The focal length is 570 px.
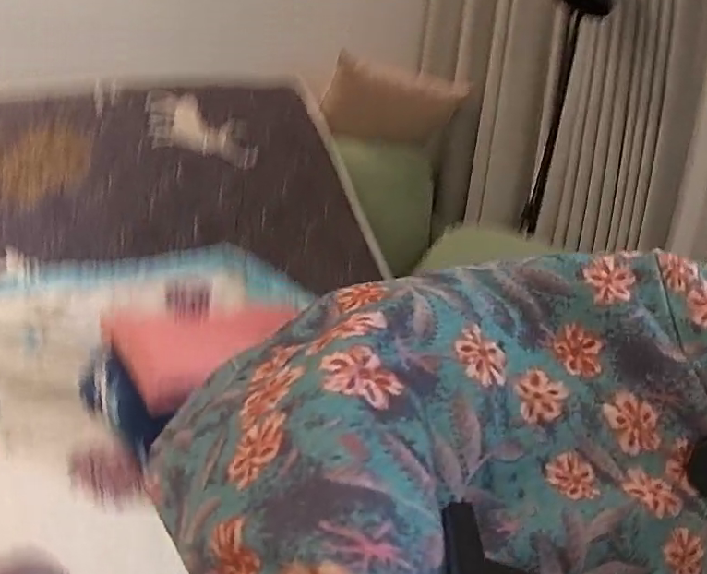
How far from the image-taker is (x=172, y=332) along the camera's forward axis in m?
0.548

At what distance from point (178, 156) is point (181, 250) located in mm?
244

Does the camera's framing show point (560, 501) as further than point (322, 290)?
No

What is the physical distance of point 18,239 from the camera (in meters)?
0.912

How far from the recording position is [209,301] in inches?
39.26

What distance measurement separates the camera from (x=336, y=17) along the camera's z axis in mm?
1511

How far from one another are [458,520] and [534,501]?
0.163 ft

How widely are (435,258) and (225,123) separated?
610 mm

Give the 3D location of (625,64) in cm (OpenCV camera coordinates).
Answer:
(60.6, -54.1, 113.8)

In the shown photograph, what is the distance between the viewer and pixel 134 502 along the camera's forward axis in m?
0.465

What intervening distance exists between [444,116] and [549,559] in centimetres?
151.0

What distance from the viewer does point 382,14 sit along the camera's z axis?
1584 millimetres

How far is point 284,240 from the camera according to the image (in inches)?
46.46

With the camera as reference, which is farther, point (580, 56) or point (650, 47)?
point (580, 56)

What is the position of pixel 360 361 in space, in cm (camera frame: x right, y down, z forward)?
(0.2, 1.8, 13.9)

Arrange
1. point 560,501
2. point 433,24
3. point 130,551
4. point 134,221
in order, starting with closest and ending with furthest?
point 560,501 → point 130,551 → point 134,221 → point 433,24

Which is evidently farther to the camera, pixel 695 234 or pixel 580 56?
pixel 580 56

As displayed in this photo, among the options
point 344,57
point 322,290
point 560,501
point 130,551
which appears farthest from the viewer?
point 344,57

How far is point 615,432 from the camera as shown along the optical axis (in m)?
0.162

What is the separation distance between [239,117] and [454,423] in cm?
127.9

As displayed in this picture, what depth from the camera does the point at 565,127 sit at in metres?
1.318

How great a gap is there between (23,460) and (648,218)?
1.238 meters

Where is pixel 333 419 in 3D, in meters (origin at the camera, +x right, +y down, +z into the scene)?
(-0.005, 0.029, 0.124)
